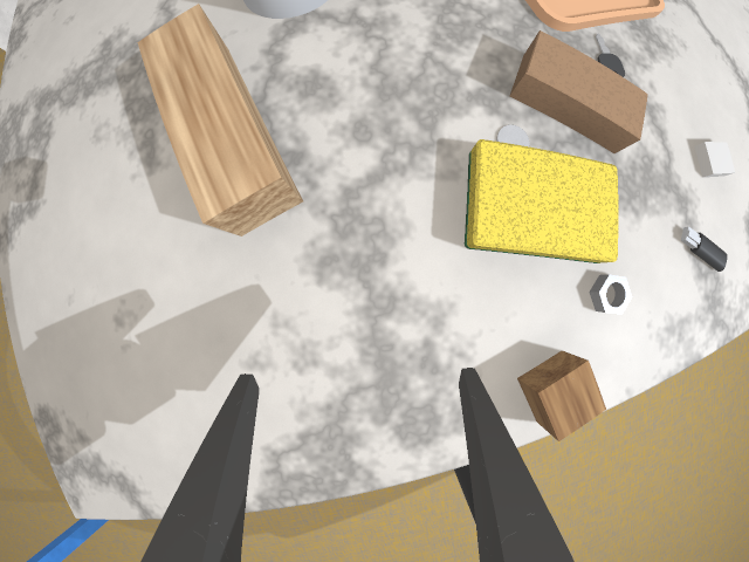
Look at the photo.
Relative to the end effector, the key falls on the right.
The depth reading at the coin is 240 millimetres.
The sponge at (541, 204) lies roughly 156 millimetres from the fingertips.
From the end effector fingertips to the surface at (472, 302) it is 127 millimetres.
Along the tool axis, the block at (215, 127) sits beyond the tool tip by 112 millimetres.
